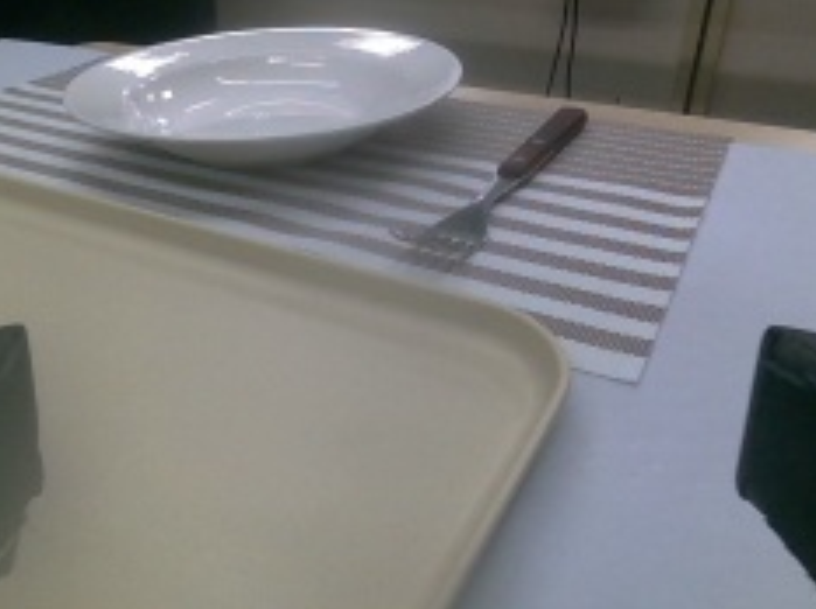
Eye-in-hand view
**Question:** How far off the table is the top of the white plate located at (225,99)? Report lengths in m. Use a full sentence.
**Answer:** The top of the white plate located at (225,99) is 0.035 metres above the table.

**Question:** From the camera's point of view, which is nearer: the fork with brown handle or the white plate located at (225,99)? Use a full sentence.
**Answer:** For the fork with brown handle versus the white plate located at (225,99), closer to the camera is the fork with brown handle.

